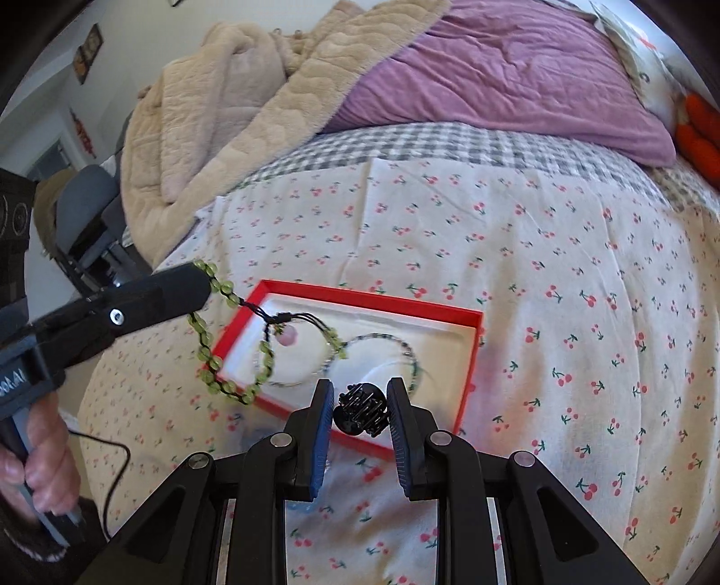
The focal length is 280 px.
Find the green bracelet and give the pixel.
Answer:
(215,365)

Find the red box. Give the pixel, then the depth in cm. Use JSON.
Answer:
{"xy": [360, 299], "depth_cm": 19.1}

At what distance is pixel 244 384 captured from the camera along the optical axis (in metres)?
0.189

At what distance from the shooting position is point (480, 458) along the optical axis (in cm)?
7.1

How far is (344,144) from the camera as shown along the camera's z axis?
0.399 metres

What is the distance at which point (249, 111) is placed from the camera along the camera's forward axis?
586mm

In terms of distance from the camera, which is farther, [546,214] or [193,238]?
[193,238]

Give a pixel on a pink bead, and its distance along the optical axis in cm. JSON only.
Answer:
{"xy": [290, 334], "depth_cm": 20.5}

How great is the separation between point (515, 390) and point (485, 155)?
0.302 m

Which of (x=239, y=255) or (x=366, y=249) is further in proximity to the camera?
(x=239, y=255)

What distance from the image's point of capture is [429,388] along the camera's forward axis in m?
0.158

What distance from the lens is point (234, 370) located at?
19.7cm

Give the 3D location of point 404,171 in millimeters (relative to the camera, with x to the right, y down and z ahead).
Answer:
(52, -176, 301)

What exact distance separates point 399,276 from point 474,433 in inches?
5.86

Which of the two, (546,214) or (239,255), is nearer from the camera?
(546,214)

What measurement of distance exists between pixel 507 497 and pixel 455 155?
14.64 inches

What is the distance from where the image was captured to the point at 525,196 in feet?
0.808

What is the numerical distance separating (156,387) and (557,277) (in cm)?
43.7

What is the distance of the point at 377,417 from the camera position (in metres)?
0.108

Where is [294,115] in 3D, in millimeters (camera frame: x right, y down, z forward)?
(-142, -429, 465)
